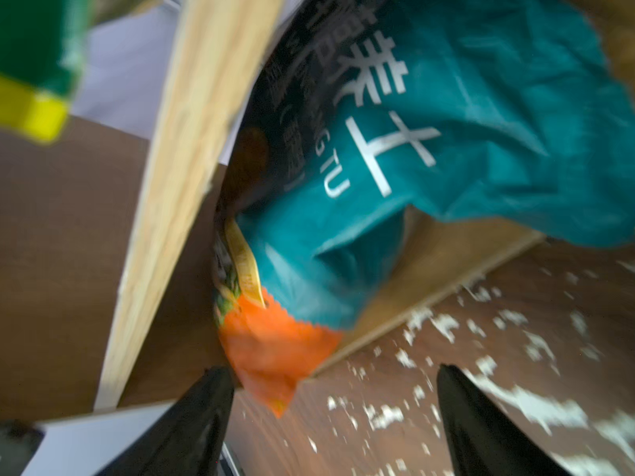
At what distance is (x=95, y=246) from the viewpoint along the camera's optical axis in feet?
0.733

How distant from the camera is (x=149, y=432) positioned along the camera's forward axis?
0.063m

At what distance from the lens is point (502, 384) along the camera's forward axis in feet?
0.464

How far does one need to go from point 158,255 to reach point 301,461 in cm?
27.5

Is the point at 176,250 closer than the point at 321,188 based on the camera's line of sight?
Yes

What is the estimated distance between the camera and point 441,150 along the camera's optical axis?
88mm

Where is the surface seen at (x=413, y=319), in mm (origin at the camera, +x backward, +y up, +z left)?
(-189, -54, -69)

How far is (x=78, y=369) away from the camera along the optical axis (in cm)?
18.1

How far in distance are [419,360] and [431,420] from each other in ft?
0.107

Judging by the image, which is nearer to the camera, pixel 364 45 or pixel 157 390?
pixel 364 45

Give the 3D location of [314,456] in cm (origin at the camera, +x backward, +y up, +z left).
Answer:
(-25.0, -18.8, 0.2)

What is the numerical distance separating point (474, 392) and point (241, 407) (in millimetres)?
379

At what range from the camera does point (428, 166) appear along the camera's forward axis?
3.47 inches

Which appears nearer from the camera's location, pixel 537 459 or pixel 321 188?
pixel 537 459

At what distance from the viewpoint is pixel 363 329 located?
20.2cm

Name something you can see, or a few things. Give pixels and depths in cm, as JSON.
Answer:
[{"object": "teal-and-orange bag", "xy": [462, 123], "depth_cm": 8.8}]

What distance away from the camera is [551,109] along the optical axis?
0.276 ft

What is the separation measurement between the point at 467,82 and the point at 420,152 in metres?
0.025
